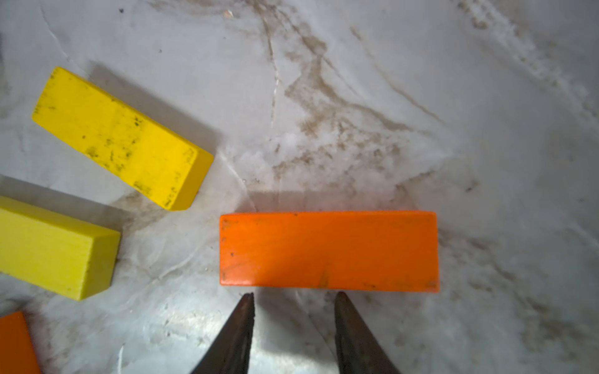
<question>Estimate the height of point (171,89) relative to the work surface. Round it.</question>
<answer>It's 0 in up.</answer>
